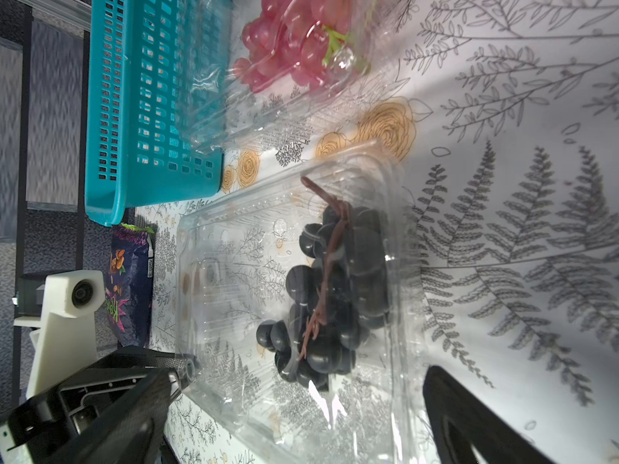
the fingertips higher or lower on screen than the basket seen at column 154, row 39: lower
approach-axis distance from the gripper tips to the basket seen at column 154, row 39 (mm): 205
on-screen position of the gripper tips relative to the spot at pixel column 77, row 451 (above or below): above
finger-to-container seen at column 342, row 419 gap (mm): 107
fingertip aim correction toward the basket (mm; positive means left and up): [121, 127]
